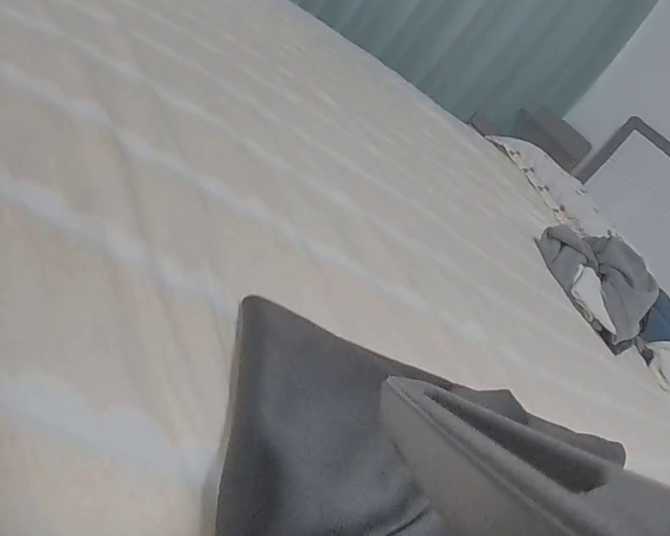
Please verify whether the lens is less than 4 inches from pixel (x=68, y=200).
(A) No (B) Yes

A

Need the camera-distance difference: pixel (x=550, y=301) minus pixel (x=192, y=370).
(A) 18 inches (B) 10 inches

A

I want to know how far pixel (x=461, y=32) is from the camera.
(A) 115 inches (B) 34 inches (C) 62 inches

C

